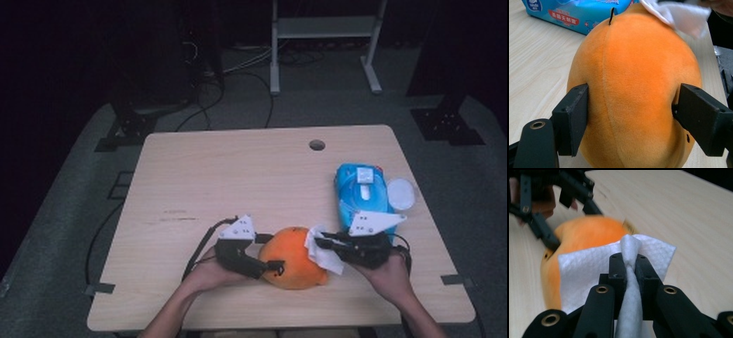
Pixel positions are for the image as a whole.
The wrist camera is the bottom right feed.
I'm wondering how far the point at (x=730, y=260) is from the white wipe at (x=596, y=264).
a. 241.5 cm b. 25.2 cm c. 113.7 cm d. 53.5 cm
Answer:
b. 25.2 cm
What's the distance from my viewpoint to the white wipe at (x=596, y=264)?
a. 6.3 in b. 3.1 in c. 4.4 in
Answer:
c. 4.4 in
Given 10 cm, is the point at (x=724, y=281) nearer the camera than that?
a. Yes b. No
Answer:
b. No
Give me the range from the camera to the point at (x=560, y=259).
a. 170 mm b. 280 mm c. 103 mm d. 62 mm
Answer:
c. 103 mm
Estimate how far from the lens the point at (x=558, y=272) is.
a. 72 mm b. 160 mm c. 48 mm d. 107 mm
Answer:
d. 107 mm
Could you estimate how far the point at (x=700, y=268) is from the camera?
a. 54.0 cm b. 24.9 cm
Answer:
b. 24.9 cm
